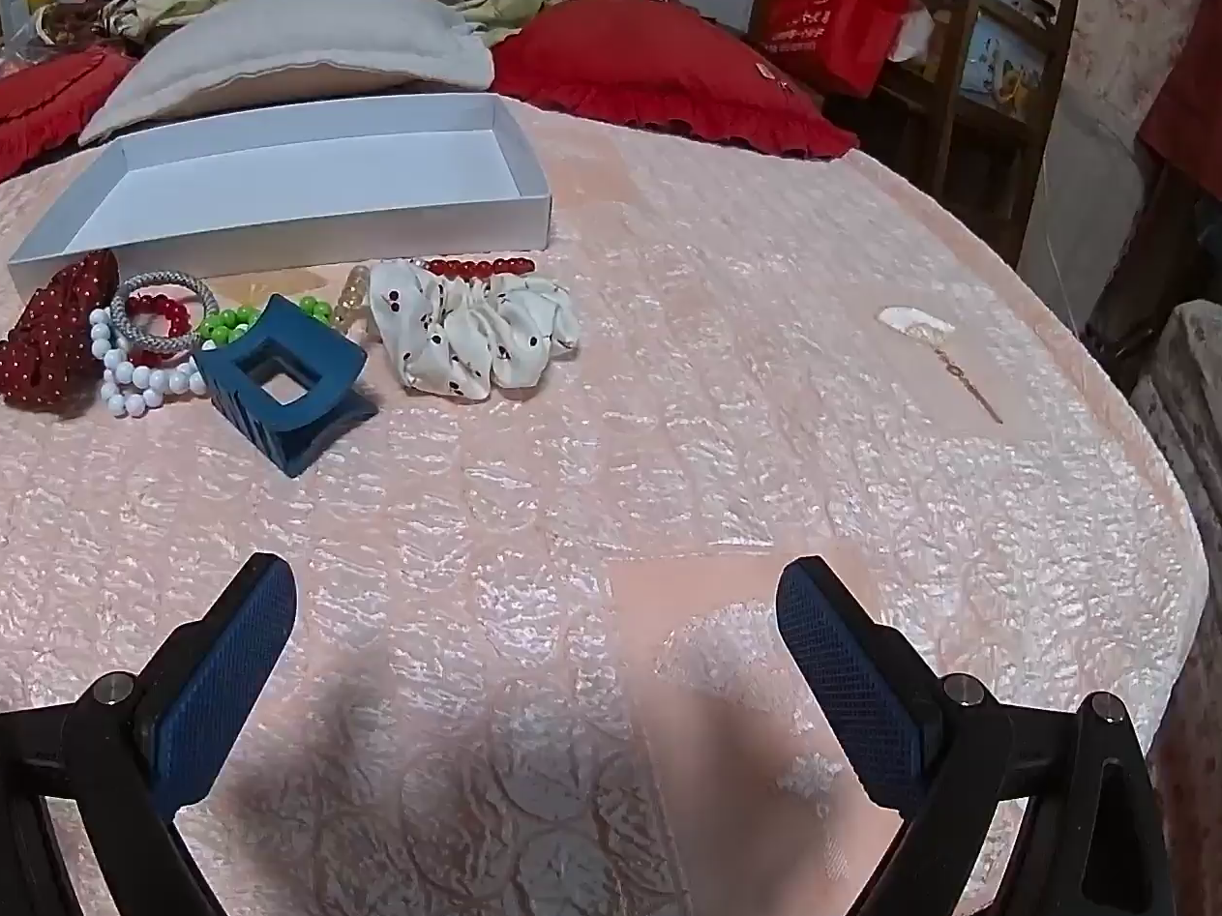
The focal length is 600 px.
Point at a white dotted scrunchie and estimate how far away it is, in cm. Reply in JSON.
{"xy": [472, 328], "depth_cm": 23.4}
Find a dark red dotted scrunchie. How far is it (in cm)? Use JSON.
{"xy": [51, 338], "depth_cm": 19.8}
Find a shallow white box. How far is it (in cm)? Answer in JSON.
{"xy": [288, 192], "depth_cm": 36.7}
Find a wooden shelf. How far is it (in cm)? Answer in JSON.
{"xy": [955, 63], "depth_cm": 75.5}
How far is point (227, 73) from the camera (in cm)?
44.7
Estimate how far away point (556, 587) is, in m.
0.183
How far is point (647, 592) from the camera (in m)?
0.183
